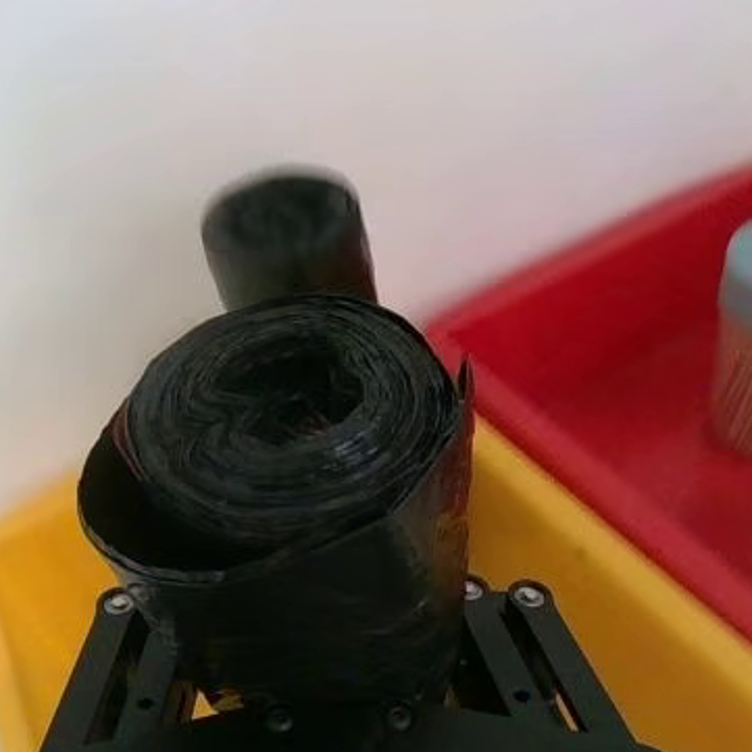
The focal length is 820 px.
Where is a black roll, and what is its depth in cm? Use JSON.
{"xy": [273, 492], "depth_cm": 10.2}
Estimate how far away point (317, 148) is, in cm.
30.0
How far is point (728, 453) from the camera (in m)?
0.337
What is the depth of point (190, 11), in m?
0.259
